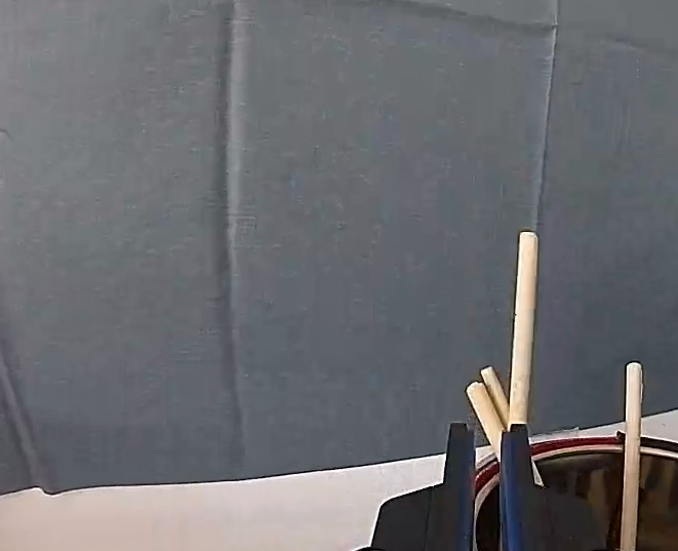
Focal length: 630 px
[INFO] the point at column 474, row 37 depth value: 14.5 inches
[INFO] the point at column 36, row 258 depth: 13.5 inches
[INFO] how much farther the point at column 286, row 488 is than the point at column 393, row 78: 2.3 inches
[INFO] the point at column 154, row 292 depth value: 14.4 inches
[INFO] dist the point at column 286, row 488 to the point at column 393, row 78: 10.9 inches
[INFO] the point at column 178, row 379 depth (from camera): 15.2 inches
[INFO] measured depth of the point at column 379, row 11: 13.8 inches
